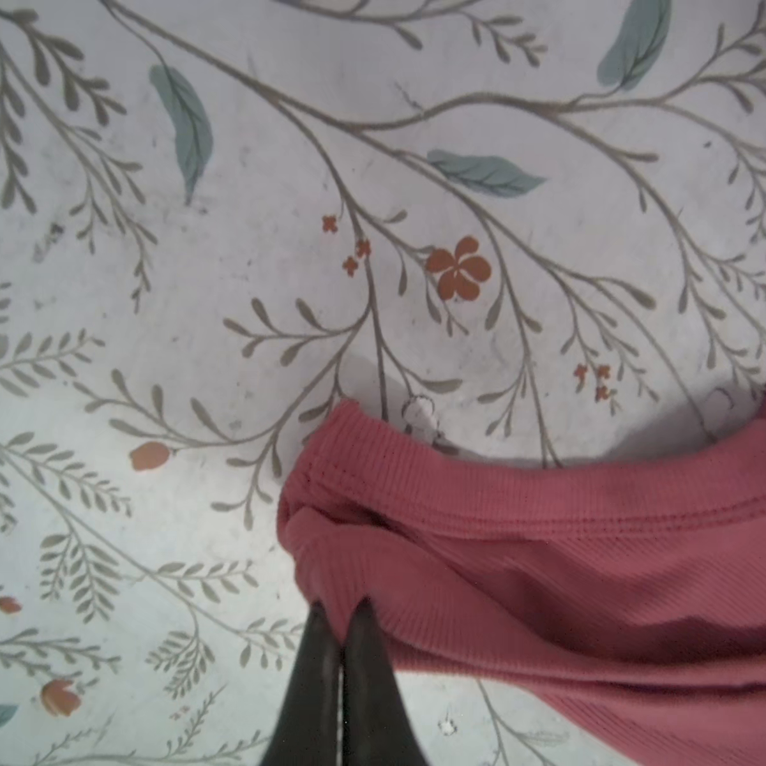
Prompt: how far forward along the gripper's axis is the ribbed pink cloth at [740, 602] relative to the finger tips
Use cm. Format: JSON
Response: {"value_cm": 2.4}

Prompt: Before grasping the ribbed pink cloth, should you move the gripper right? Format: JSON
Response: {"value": true}

